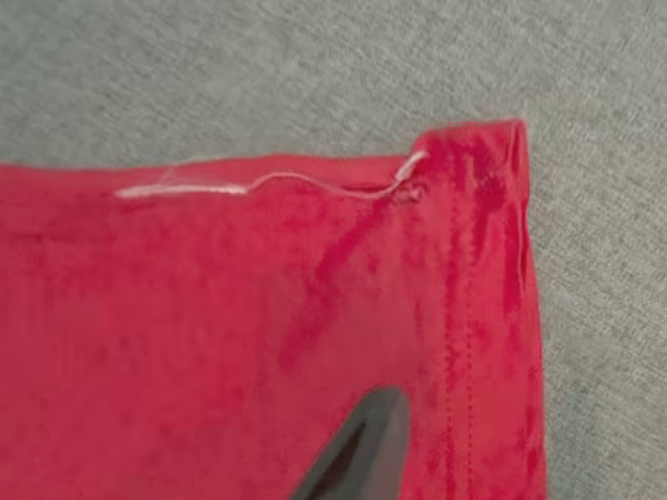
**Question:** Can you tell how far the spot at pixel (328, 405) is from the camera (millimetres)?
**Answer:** Roughly 164 millimetres.

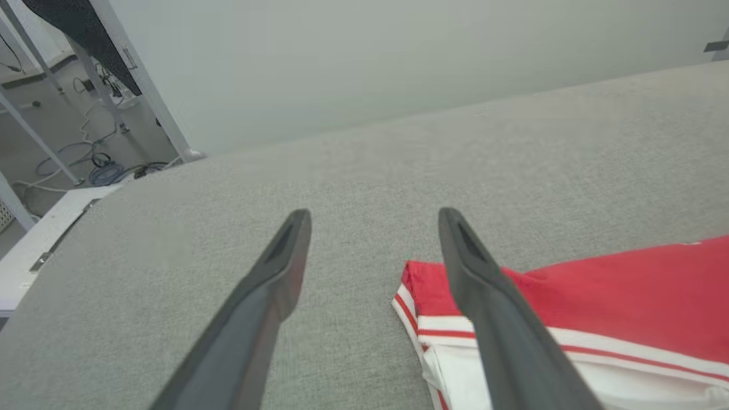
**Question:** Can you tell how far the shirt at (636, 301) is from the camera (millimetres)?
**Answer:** Roughly 197 millimetres.

